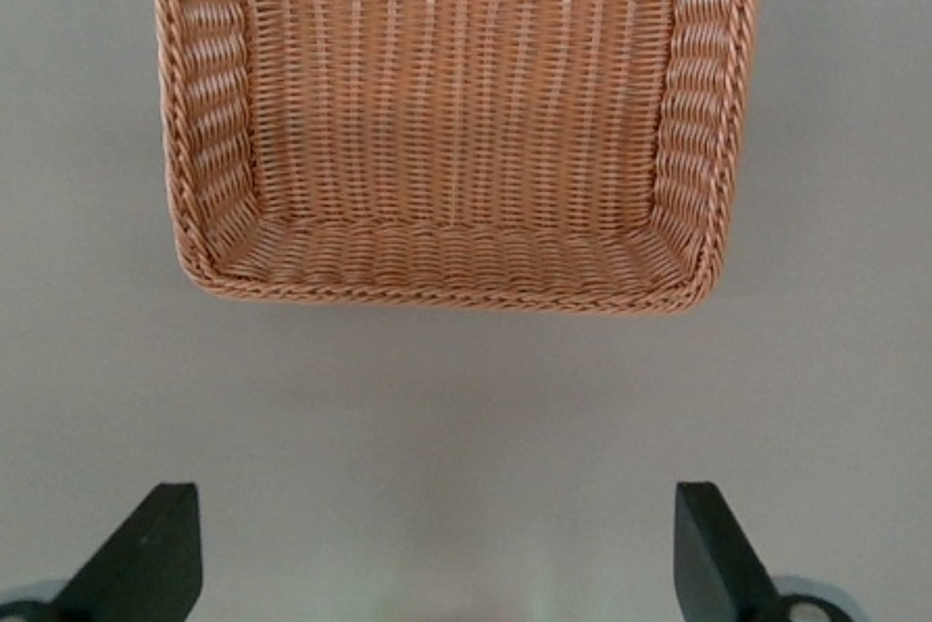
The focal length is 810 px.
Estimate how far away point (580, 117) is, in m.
0.542
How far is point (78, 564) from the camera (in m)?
0.631
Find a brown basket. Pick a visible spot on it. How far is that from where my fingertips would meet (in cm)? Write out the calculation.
Where the fingertips would meet: pixel (439, 500), depth ~ 16.4 cm
Brown basket: pixel (434, 101), depth ~ 53.4 cm
Ahead = object depth - fingertip depth = 53.4 - 16.4 = 37.0 cm
Right of the fingertips ~ -2.6 cm
Down from the fingertips ~ -12.4 cm
Distance = sqrt(ahead**2 + right**2 + down**2) = sqrt(37.0**2 + (-2.6)**2 + (-12.4)**2) = 39.1 cm
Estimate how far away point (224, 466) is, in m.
0.611
